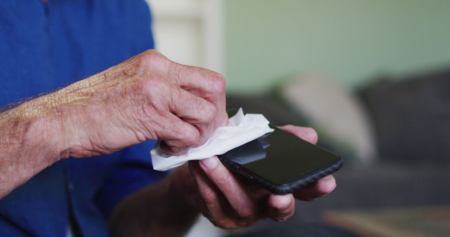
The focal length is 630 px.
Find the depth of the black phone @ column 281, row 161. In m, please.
0.487 m
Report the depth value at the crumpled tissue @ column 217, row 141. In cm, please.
49.1 cm
